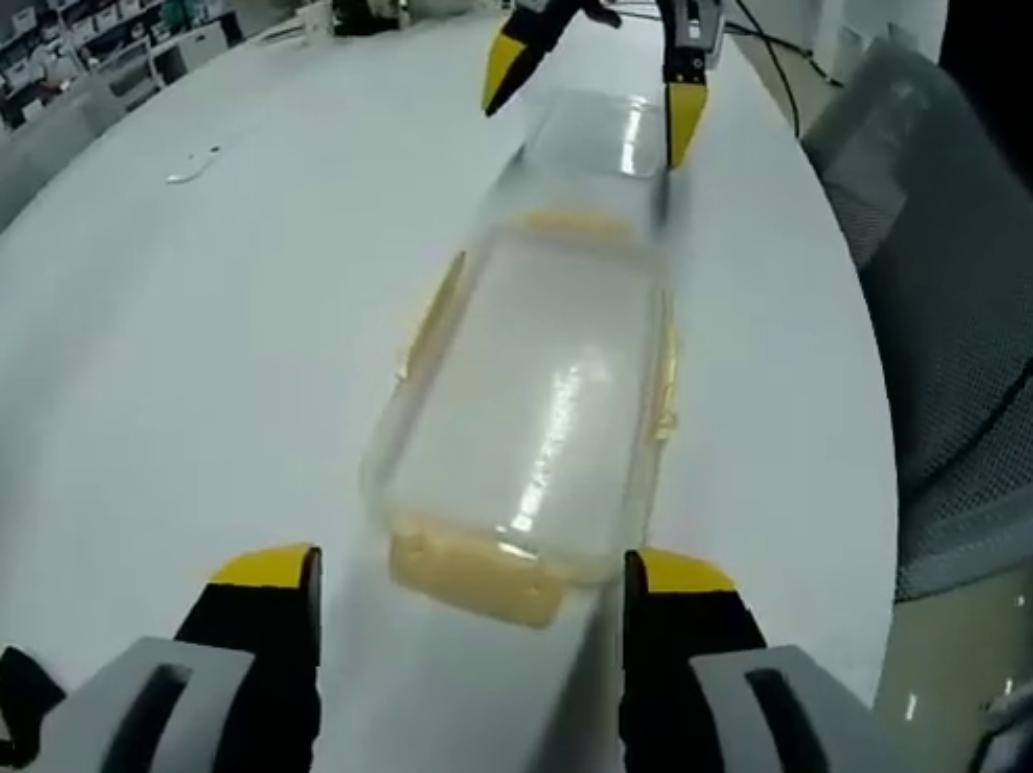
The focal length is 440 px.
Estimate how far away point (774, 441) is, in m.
0.16
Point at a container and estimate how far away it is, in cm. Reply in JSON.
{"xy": [511, 462], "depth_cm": 16.8}
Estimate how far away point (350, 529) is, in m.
0.16
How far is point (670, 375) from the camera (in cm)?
18.5
